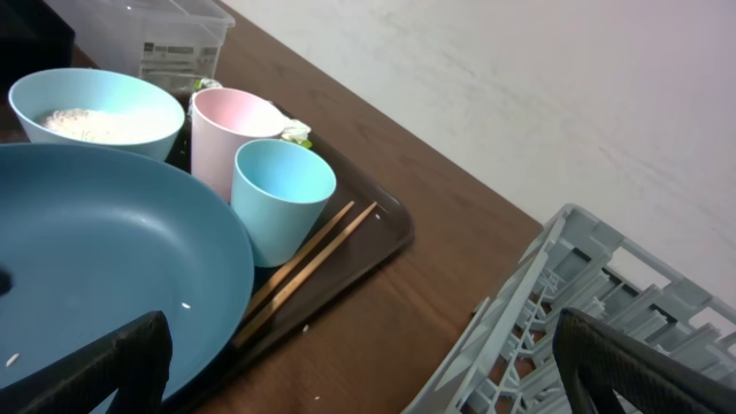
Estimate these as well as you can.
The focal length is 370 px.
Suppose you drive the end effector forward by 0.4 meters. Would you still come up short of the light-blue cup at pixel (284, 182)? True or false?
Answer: False.
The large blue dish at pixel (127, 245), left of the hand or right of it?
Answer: left
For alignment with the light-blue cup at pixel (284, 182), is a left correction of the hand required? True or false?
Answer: True.
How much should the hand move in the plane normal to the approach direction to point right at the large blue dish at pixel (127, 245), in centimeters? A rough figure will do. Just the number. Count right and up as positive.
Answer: [-17, -7]
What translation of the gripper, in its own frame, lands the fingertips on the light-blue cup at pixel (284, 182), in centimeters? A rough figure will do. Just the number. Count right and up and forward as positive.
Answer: [-7, -4, 22]
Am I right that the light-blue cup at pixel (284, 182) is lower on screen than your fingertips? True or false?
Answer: False.
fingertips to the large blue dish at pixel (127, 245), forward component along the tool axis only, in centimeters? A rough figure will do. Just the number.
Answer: 16
